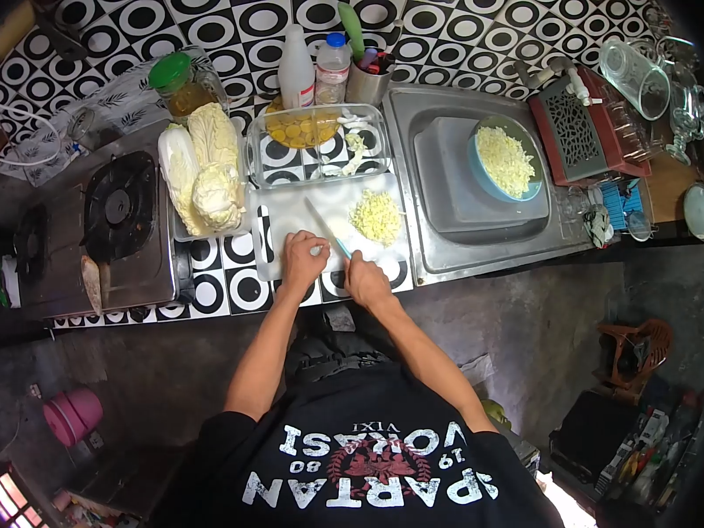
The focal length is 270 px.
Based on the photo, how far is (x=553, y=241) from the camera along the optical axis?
2.104 feet

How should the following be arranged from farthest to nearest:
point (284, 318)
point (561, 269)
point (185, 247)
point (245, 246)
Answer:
point (561, 269)
point (245, 246)
point (185, 247)
point (284, 318)

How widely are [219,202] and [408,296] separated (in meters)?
1.255

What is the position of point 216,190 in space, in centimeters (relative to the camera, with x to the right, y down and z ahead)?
(-20.6, -11.4, 36.8)

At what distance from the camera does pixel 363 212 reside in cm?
55.1

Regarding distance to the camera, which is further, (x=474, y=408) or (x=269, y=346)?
(x=269, y=346)

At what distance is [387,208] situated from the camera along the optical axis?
1.819 feet

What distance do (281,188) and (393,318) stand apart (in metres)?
0.351

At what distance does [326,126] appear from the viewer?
55.3 centimetres

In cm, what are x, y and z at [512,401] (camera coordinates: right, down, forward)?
(115.1, 96.4, 148.8)

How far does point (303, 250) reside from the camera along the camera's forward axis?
0.490 meters

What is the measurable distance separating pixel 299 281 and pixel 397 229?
233 millimetres

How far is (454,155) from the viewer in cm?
57.2

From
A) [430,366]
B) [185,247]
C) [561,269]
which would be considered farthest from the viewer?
[561,269]

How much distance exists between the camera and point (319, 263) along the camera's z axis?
0.502m

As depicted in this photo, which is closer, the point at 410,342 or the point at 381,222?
the point at 410,342

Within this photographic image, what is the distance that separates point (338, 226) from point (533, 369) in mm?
1806

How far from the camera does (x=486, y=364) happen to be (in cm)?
144.6

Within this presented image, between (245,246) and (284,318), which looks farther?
(245,246)

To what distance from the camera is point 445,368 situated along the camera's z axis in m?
0.369

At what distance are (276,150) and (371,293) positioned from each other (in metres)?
0.369

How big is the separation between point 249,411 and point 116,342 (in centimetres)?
170.7

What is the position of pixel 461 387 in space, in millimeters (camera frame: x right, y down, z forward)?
(163, 180, 345)
